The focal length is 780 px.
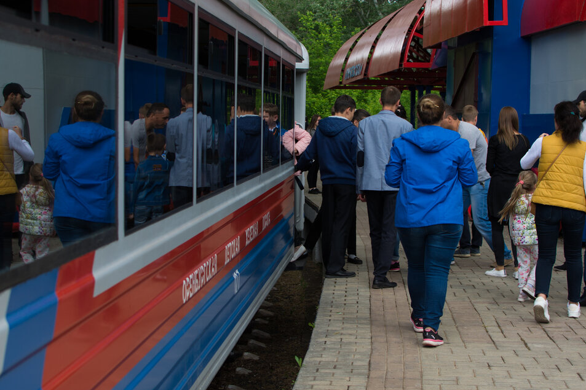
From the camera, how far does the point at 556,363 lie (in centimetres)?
505

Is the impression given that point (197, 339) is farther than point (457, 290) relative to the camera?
No

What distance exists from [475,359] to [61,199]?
3480 mm

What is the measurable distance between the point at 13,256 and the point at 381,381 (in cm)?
305

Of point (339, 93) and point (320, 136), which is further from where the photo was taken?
point (339, 93)

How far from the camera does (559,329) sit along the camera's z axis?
232 inches

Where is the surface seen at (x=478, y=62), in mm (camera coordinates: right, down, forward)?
(2996, -2140, 12512)

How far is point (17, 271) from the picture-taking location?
2.08 metres

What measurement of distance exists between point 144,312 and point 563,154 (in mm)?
3836

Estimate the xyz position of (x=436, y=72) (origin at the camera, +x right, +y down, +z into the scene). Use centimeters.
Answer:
(377, -320, 2025)

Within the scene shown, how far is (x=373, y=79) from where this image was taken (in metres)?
24.1

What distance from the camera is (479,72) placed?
487 inches

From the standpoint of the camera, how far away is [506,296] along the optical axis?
6.98 metres

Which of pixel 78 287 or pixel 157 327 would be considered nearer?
pixel 78 287

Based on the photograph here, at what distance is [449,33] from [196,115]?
921cm

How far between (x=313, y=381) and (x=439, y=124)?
207cm

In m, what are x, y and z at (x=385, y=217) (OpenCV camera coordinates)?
(0.87, 0.21, 7.31)

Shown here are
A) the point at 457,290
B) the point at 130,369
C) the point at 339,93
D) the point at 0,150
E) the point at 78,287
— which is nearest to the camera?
the point at 0,150

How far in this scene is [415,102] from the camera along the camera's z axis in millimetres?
25488

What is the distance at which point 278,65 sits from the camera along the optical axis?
7422 mm

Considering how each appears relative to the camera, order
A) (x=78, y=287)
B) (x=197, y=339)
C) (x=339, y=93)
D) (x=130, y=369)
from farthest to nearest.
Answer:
(x=339, y=93) > (x=197, y=339) > (x=130, y=369) > (x=78, y=287)

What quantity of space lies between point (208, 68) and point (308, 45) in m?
23.3

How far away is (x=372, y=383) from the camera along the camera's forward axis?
4668 millimetres
